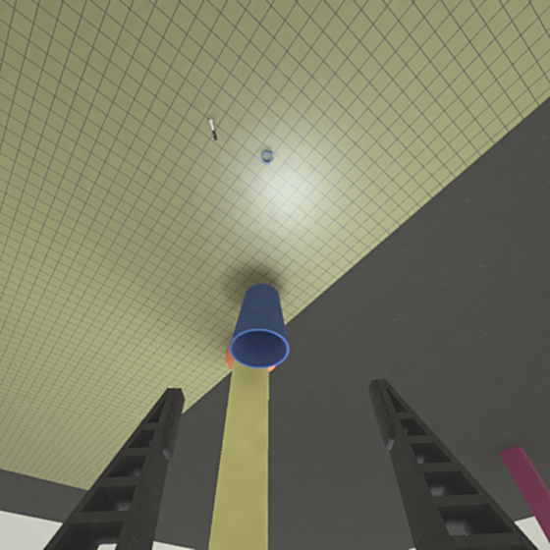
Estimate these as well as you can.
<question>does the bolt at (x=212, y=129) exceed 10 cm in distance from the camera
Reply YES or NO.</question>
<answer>YES</answer>
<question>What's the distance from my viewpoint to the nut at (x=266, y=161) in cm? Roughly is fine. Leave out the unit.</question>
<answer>34</answer>
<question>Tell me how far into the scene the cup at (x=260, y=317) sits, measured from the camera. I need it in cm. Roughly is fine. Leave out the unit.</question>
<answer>38</answer>
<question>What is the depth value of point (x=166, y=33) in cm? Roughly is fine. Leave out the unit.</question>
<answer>28</answer>
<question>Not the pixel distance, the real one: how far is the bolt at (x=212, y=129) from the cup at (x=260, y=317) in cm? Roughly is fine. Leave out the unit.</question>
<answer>22</answer>
